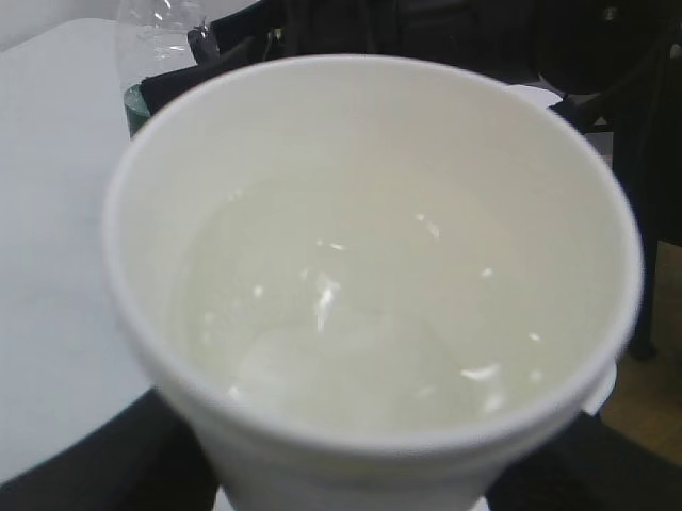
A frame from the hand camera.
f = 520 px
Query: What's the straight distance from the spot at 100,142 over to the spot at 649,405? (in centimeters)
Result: That's roughly 117.1 centimeters.
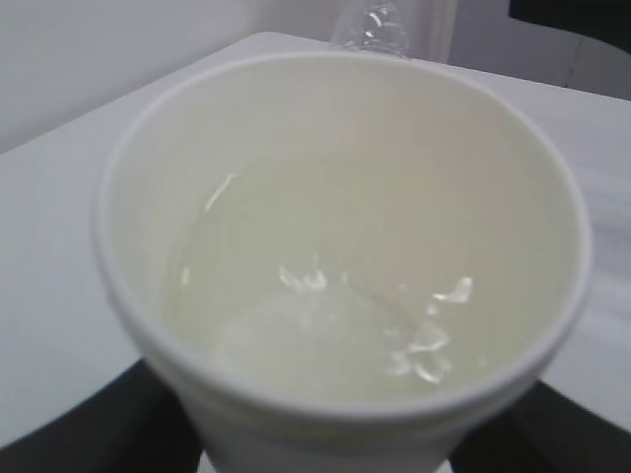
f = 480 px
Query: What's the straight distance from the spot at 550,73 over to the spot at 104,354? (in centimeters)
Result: That's roughly 153.2 centimeters.
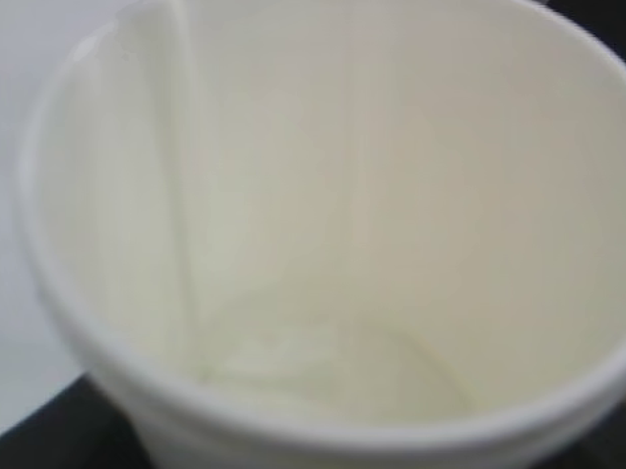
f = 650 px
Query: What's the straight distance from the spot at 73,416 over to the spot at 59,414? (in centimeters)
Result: That's roughly 0.2 centimeters.
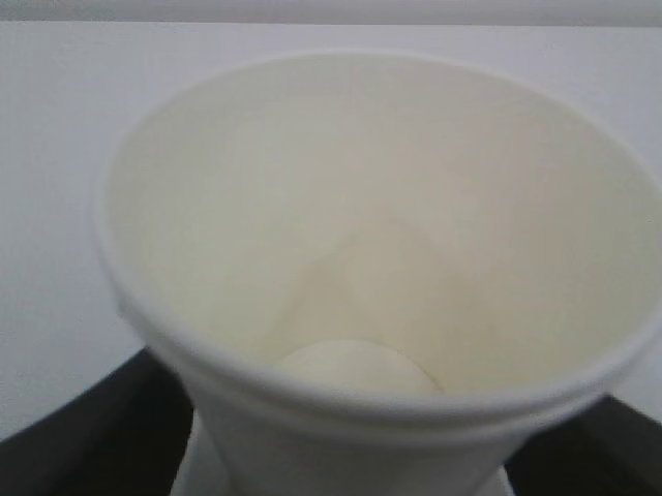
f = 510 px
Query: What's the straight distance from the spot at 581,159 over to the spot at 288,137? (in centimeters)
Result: That's roughly 5.0 centimeters.
